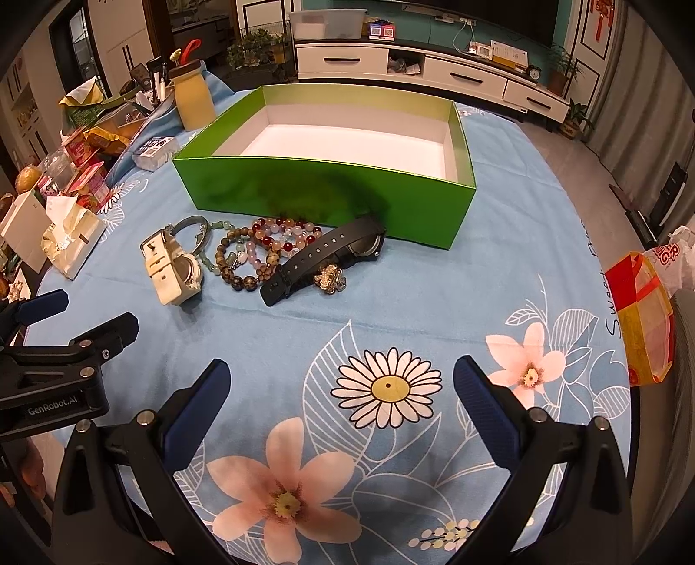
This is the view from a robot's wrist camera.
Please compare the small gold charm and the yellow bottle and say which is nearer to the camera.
the small gold charm

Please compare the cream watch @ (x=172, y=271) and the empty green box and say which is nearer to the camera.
the cream watch

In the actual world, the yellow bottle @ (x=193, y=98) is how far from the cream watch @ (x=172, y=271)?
approx. 0.397m

